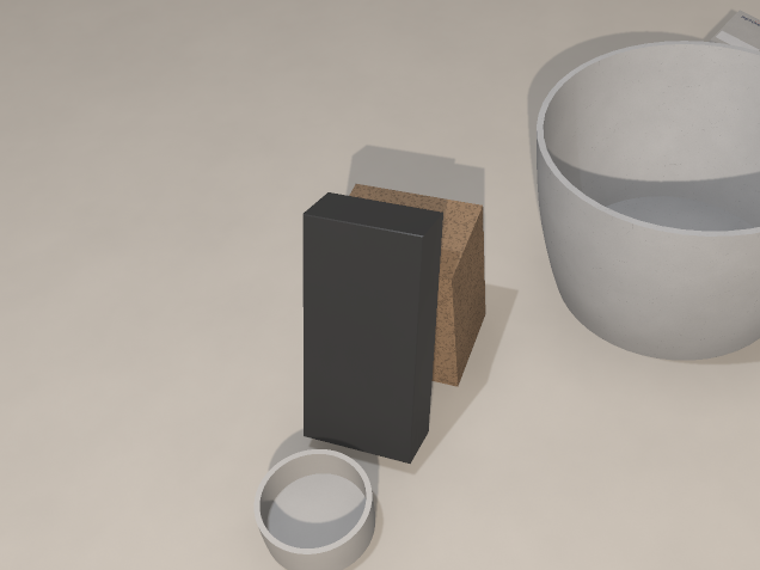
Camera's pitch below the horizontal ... 46 deg
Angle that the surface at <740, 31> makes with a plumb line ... 78 deg
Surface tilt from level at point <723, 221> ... 0 deg
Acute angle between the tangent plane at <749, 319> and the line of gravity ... 9 deg
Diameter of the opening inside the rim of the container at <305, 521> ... 0.05m
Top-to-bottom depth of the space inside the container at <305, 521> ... 0.02m
